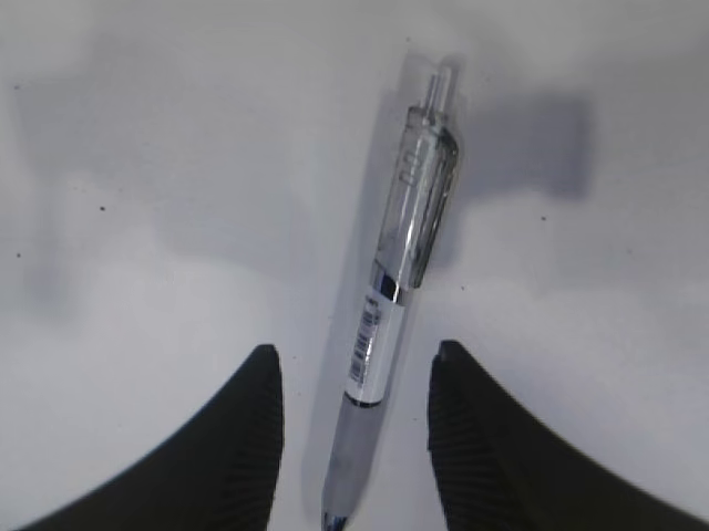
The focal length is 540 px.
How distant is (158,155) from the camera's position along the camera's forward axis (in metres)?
0.15

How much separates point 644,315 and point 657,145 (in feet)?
0.16

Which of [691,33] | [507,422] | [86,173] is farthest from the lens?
[86,173]

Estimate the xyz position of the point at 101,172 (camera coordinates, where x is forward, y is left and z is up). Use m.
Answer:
(0.157, 0.073, 0.021)

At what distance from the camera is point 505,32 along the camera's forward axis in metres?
0.14

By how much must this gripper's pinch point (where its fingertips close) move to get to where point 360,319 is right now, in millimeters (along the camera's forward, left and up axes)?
(36, -2, 4)

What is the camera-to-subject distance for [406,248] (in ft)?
0.48

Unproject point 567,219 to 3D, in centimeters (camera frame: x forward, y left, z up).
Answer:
(14.9, -5.8, 0.7)

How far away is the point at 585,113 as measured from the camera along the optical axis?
0.466 feet

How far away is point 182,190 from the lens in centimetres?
15.7

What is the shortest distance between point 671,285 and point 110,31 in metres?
0.17

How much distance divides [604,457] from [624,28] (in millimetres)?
123

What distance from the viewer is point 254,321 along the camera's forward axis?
0.17m

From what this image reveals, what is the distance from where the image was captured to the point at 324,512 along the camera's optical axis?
0.17 meters

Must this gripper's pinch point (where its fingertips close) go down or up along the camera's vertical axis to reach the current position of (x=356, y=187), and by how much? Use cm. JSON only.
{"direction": "up", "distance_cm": 4.1}

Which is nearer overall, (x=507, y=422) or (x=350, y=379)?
(x=507, y=422)

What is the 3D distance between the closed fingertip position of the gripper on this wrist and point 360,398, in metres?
0.04

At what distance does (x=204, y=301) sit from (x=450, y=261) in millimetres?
74

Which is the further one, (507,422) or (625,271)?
(625,271)

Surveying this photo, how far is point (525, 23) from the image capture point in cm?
13.8

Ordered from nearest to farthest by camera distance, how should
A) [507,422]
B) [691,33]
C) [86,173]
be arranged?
[507,422]
[691,33]
[86,173]

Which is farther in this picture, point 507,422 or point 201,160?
point 201,160

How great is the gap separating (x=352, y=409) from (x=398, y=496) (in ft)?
0.13

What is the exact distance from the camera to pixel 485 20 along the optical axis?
0.14 m

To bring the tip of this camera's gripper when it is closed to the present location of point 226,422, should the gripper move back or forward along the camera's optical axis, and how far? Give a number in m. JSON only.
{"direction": "back", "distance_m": 0.036}

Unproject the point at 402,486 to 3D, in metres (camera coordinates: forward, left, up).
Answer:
(0.175, -0.015, -0.078)

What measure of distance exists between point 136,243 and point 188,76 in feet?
0.17
